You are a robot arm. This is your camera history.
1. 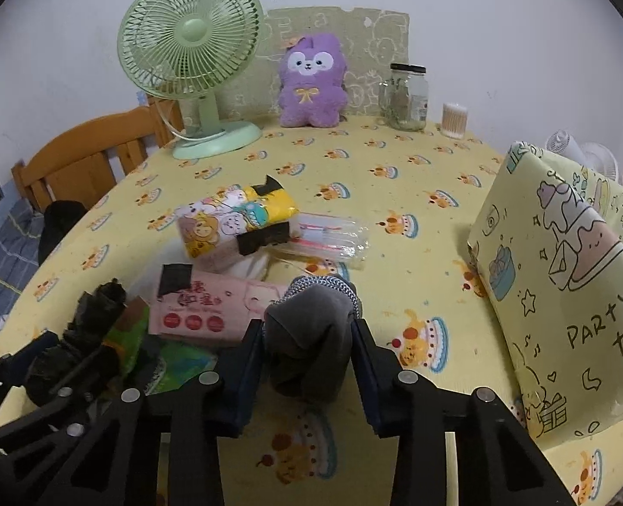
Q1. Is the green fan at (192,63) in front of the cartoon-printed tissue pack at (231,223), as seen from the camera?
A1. no

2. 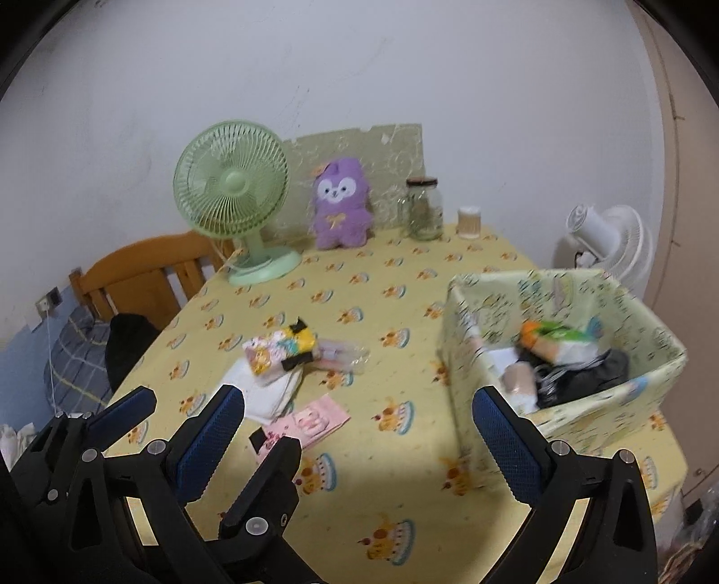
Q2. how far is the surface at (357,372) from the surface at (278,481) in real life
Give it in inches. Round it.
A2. The surface at (278,481) and the surface at (357,372) are 8in apart.

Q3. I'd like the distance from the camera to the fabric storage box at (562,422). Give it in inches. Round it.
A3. The fabric storage box at (562,422) sits 4in from the camera.

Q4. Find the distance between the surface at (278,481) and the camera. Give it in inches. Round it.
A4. The surface at (278,481) sits 3in from the camera.

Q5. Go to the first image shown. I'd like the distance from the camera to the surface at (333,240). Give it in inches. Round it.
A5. From where the picture was taken, the surface at (333,240) is about 7in away.

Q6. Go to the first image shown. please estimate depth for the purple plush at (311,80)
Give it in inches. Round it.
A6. Seen from the camera, the purple plush at (311,80) lies at a depth of 17in.

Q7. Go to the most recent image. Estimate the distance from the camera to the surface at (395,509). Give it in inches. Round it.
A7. The depth of the surface at (395,509) is 6in.

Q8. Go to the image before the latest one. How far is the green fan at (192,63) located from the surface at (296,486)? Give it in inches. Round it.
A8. The straight-line distance between the green fan at (192,63) and the surface at (296,486) is 17in.

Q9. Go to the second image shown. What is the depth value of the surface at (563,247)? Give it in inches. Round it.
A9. The surface at (563,247) appears at a camera distance of 28in.

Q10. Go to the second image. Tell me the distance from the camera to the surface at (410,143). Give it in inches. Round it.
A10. The surface at (410,143) has a depth from the camera of 23in.

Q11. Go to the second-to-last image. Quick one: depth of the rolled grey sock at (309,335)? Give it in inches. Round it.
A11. From where the picture was taken, the rolled grey sock at (309,335) is about 4in away.

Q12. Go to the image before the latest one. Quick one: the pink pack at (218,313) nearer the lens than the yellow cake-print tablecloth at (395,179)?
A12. yes

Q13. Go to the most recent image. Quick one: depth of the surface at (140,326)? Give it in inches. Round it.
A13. From where the picture was taken, the surface at (140,326) is about 27in away.

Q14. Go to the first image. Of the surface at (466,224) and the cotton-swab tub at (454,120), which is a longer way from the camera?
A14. Between the surface at (466,224) and the cotton-swab tub at (454,120), the object deeper in the scene is the cotton-swab tub at (454,120).

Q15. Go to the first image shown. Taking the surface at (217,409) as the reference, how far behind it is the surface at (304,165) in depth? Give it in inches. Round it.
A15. The front-to-back separation from the surface at (217,409) back to the surface at (304,165) is 10in.

